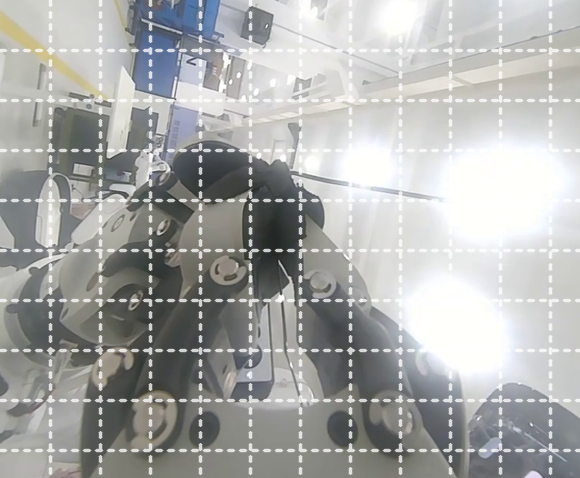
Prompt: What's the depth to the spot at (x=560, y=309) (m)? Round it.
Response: 3.8 m

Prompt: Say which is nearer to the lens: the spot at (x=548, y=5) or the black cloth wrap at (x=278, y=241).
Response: the black cloth wrap at (x=278, y=241)

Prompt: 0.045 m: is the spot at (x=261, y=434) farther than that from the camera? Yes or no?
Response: yes

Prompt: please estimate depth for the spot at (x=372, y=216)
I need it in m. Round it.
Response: 5.7 m

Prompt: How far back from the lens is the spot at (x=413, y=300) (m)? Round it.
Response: 5.2 m

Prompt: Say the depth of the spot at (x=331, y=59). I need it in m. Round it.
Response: 5.8 m

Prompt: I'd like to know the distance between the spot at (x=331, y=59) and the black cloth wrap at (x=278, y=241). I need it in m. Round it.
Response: 6.7 m

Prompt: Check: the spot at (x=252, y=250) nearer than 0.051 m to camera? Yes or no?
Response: no

